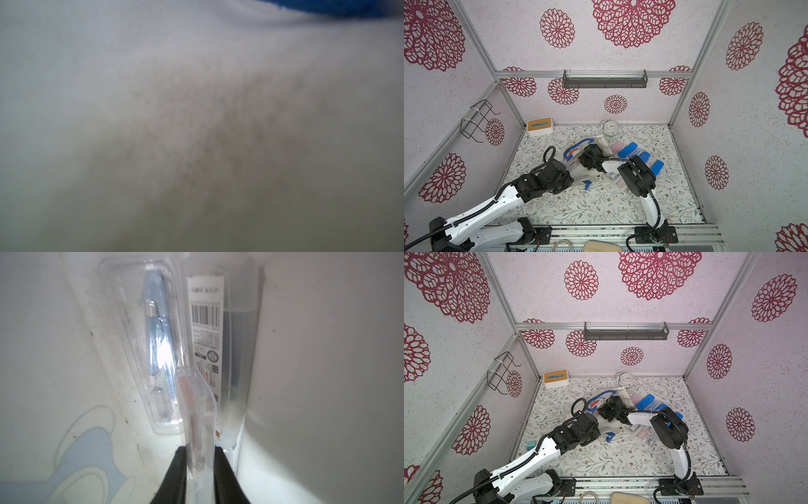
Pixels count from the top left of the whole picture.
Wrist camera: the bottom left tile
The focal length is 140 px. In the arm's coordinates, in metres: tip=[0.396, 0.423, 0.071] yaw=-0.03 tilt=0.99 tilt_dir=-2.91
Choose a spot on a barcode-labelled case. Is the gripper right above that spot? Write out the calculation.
Barcode-labelled case: at (206, 328)
Where the gripper would land: (249, 421)
Gap right in the image ~ -0.032 m
Gap up in the image ~ 0.068 m
Image right, in the arm's axes = (cos(yaw), sin(yaw)) = (cos(-0.03), sin(-0.03)) = (1.000, -0.030)
Image up, in the arm's axes = (-sin(yaw), cos(yaw)) = (0.030, 1.000)
Move = gap right * image right + gap up * image up = -0.032 * (1.000, -0.030) + 0.068 * (0.030, 1.000) = (-0.030, 0.069) m
New position = tip + move = (0.396, 0.423) + (-0.030, 0.069) = (0.366, 0.492) m
Length of the move = sqrt((-0.030)**2 + 0.069**2) = 0.075 m
Lined up (within 0.02 m)? 0.075 >= 0.02, so no
